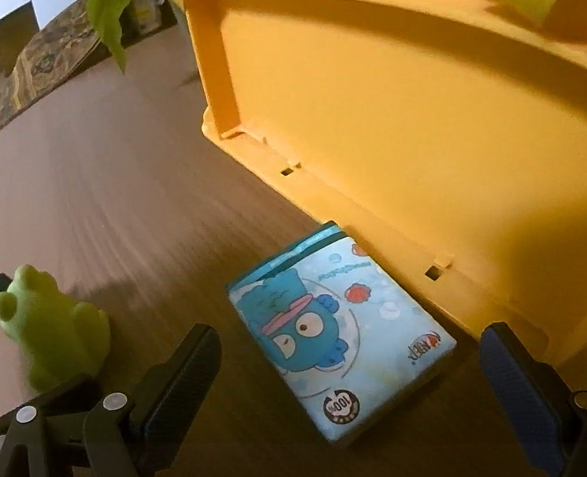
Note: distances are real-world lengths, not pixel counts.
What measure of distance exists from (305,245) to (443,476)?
0.331 feet

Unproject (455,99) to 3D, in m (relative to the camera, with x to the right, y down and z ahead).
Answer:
(0.043, -0.038, 0.084)

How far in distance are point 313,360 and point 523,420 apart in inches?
2.57

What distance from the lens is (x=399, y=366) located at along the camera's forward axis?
0.331 feet

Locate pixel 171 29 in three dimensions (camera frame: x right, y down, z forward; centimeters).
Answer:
(-23.2, -36.3, 52.8)

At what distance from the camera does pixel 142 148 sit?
26.2 centimetres

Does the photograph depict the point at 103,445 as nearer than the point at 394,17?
Yes

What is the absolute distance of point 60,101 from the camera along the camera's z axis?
409 mm

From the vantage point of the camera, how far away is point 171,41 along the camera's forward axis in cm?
46.6

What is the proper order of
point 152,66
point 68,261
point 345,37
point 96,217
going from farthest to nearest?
point 152,66
point 96,217
point 68,261
point 345,37

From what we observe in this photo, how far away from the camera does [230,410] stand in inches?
4.97

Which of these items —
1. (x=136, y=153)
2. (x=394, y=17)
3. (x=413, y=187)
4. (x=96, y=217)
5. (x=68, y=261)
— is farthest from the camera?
(x=136, y=153)

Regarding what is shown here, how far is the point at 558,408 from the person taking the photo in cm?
5.7

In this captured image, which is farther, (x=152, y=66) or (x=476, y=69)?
(x=152, y=66)

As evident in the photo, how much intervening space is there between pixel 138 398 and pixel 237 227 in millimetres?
120

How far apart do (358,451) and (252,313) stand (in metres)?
0.063

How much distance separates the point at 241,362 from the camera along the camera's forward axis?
13.9 centimetres

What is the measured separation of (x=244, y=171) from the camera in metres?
0.218

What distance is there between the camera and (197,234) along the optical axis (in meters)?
0.188

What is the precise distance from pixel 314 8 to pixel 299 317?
0.345ft

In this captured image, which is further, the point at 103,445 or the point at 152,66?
the point at 152,66

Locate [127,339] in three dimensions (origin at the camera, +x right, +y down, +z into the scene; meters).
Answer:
(-0.080, 0.048, 0.153)

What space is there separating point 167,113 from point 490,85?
28.5cm
